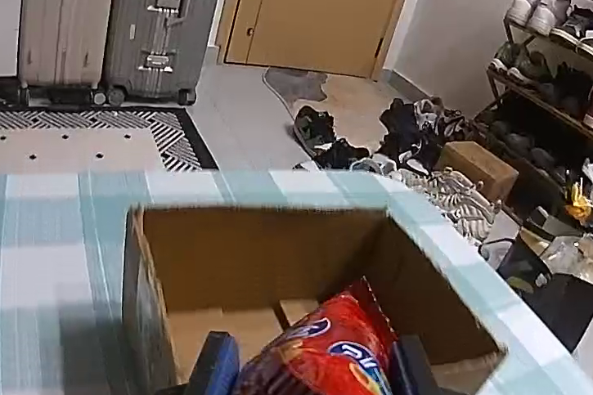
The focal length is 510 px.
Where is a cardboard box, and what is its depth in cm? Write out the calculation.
Position in the image: (491, 175)
Opposite edges: (445, 146), (510, 189)
Span in the image = sqrt((510 - 445)^2 + (189 - 146)^2) = 78 px
True span: about 26.6 cm
Depth = focal length * true span / span in the image = 510 * 26.6 / 78 = 173.9 cm
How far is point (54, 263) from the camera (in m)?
0.385
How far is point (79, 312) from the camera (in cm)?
35.4
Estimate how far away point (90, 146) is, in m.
1.355
